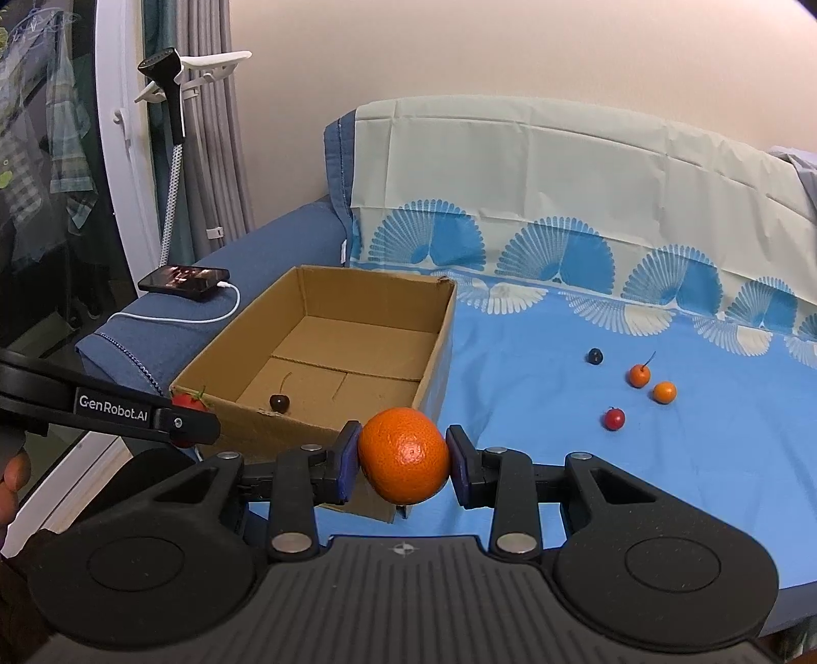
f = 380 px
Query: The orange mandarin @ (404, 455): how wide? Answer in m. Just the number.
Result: 0.028
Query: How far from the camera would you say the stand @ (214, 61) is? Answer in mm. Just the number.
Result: 610
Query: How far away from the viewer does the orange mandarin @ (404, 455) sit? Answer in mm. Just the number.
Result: 114
